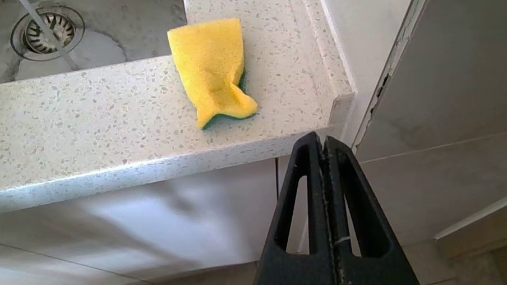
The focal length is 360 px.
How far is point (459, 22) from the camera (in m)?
0.19
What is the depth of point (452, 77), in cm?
23.4
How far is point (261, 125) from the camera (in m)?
0.27
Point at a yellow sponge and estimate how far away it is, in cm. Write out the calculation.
Position in the image: (204, 43)
Edge pixels: (181, 80), (243, 64)
Span in the image = √((243 − 181)² + (80 − 64)²) = 64 px
Physical span ≈ 4.9 cm
Distance = focal length × physical span ÷ span in the image = 360 × 4.9 ÷ 64 = 27.6 cm
